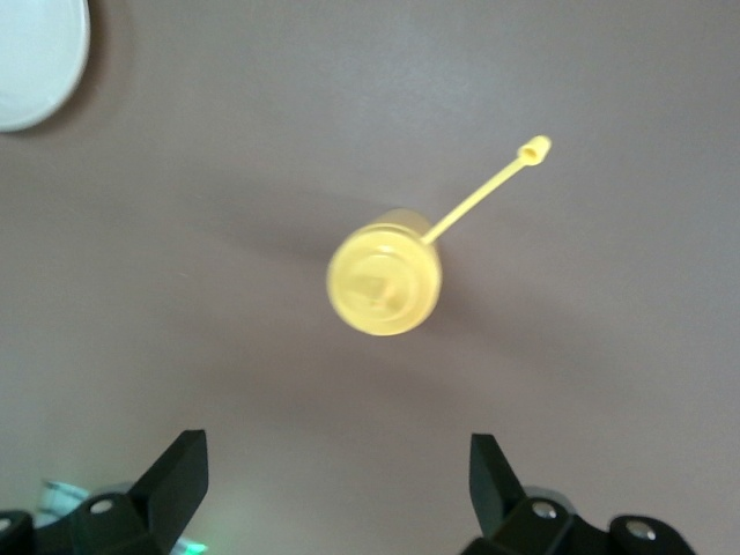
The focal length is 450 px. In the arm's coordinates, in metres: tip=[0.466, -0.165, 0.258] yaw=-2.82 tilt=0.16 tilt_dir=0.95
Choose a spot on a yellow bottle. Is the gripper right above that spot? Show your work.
Yellow bottle: at (384, 282)
Going straight down, the gripper lands at: (393, 284)
Offset right in the picture ≈ 0.008 m, ignoring height (the point only appears left of the landing spot because of the viewpoint)
Offset up in the picture ≈ 0.040 m
Picture right, in the arm's axes = (cos(yaw), sin(yaw)) = (cos(-2.82), sin(-2.82)) = (-0.949, -0.316)
Picture up, in the arm's axes = (-sin(yaw), cos(yaw)) = (0.316, -0.949)
Move = offset right × picture right + offset up × picture up = 0.008 × (-0.949, -0.316) + 0.040 × (0.316, -0.949) = (0.005, -0.040) m
Target = tip + move = (0.466, -0.165) + (0.005, -0.040) = (0.471, -0.205) m
Distance to move = √(0.005² + (-0.040)²) = 0.040 m
Lined up (within 0.02 m)? 0.040 ≥ 0.02, so no
